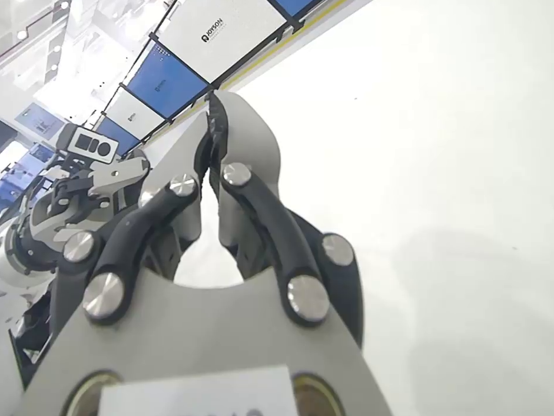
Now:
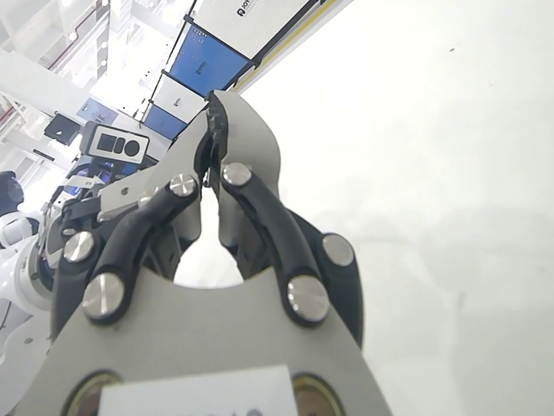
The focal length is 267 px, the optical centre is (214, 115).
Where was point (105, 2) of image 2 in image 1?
[64, 5]
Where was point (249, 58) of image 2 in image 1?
[209, 82]
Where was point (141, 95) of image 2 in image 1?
[92, 106]
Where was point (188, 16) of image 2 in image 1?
[154, 34]
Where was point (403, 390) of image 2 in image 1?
hidden
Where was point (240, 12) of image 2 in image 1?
[204, 38]
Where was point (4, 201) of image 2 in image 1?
out of view
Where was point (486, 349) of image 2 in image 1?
hidden
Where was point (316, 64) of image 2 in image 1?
[272, 97]
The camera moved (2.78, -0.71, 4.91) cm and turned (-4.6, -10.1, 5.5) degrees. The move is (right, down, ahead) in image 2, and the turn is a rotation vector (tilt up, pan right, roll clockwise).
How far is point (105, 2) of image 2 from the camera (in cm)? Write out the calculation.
Match in image 1: (64, 5)
Lens distortion: small
With the camera's turn undone = (64, 5) rotated by (4.6, 10.1, -5.5) degrees = (107, 2)
Parallax in x = 107 − 105 = 2 px, too small to triangulate
Estimated depth ≈ 669.9 cm
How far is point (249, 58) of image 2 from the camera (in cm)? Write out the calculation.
Match in image 1: (209, 82)
Lens distortion: small
With the camera's turn undone = (209, 82) rotated by (4.6, 10.1, -5.5) degrees = (252, 58)
Parallax in x = 252 − 249 = 3 px, too small to triangulate
Estimated depth ≈ 330.0 cm
